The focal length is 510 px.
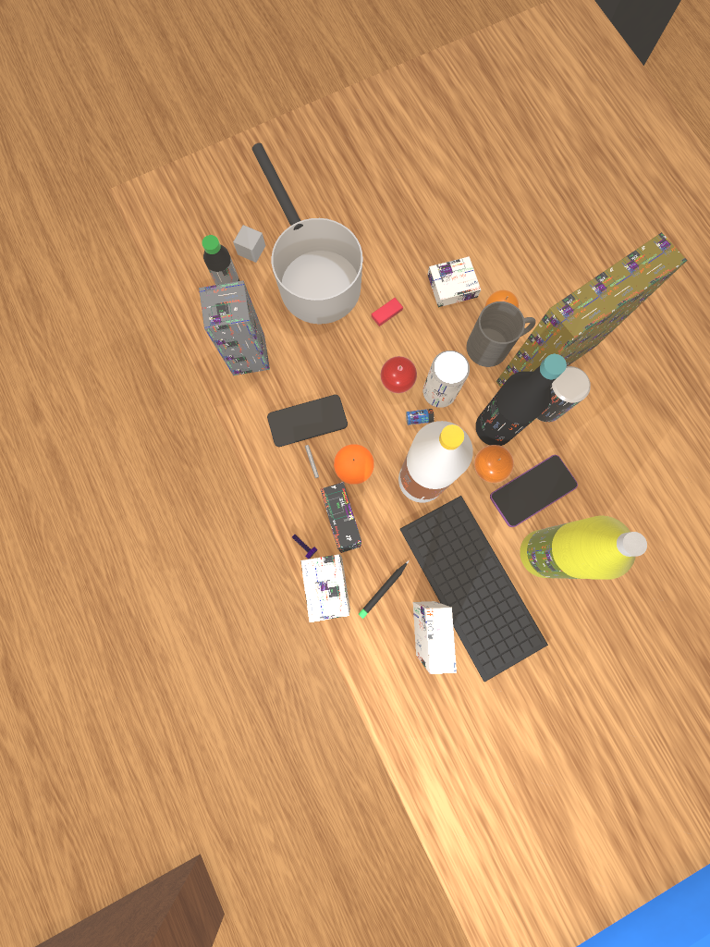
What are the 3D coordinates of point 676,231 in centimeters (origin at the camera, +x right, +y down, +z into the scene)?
(67.1, -50.5, 106.4)

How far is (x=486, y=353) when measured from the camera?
0.954 metres

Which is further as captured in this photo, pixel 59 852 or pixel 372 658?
pixel 59 852

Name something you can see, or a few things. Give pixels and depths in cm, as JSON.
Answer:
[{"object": "block", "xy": [249, 243], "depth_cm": 101.1}, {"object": "bottle", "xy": [434, 461], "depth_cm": 70.0}]

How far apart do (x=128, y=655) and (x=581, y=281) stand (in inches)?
66.28

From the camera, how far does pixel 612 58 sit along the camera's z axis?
1.149 meters

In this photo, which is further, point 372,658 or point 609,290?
point 372,658

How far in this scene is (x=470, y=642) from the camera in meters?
0.890

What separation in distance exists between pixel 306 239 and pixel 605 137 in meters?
0.700

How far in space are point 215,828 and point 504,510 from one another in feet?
4.584

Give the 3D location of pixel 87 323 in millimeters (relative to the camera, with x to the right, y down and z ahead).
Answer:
(-998, -560, 1901)

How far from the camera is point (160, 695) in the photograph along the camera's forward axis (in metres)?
1.649

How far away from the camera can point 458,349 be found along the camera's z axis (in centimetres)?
101.4

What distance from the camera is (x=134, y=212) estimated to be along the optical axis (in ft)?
3.521

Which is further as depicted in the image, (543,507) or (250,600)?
(250,600)

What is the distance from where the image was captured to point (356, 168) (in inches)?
43.05

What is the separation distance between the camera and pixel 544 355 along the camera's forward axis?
2.639 feet

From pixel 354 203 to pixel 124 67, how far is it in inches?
71.31
